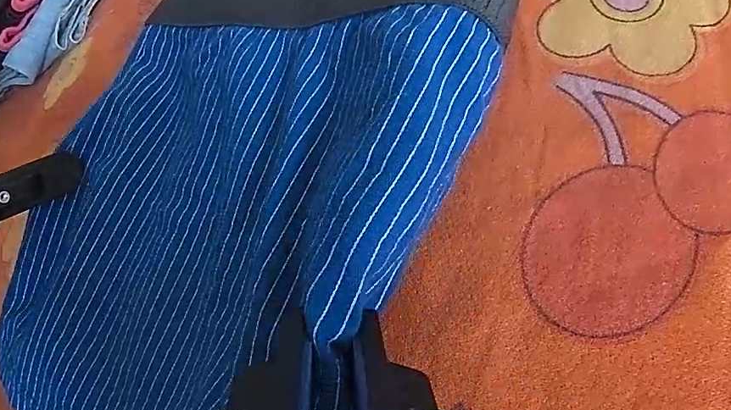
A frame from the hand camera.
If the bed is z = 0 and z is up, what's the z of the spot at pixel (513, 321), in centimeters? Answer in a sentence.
It's 0.0 centimetres up.
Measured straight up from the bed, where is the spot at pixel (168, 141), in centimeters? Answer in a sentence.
It's 1.7 centimetres up.
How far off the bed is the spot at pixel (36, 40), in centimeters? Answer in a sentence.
Its height is 3.0 centimetres.
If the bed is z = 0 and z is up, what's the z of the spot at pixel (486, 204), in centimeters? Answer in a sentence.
Its height is 0.0 centimetres.
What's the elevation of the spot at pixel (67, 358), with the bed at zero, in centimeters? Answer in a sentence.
Its height is 1.5 centimetres.
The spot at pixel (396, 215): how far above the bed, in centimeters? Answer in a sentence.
It's 2.9 centimetres up.
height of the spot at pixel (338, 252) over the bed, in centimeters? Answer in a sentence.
Its height is 3.5 centimetres.
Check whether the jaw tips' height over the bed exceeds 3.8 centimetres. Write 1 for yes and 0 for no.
0
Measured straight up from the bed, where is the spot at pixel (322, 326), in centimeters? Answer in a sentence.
Its height is 3.6 centimetres.
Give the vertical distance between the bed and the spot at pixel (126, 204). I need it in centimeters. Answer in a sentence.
Its height is 1.9 centimetres.
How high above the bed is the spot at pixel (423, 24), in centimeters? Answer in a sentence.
It's 3.0 centimetres up.
